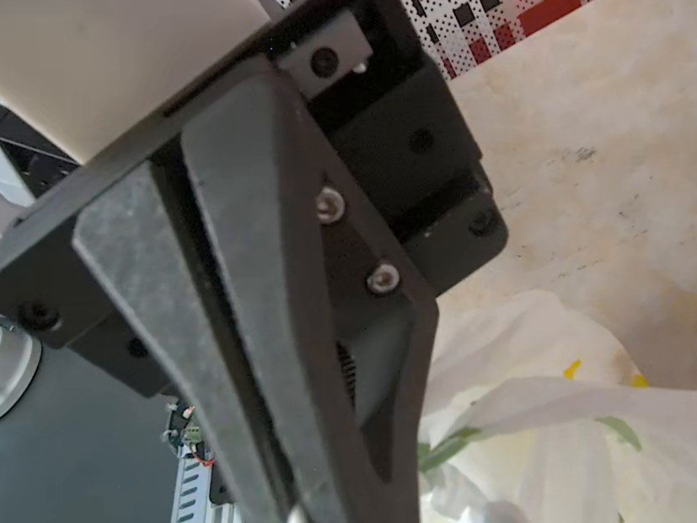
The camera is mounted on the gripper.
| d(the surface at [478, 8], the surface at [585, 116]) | 8.1 inches |
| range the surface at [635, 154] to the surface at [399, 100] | 15.5 inches |
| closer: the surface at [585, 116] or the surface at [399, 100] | the surface at [399, 100] |
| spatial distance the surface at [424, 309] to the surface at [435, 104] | 1.7 inches |
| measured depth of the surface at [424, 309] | 4.9 inches |
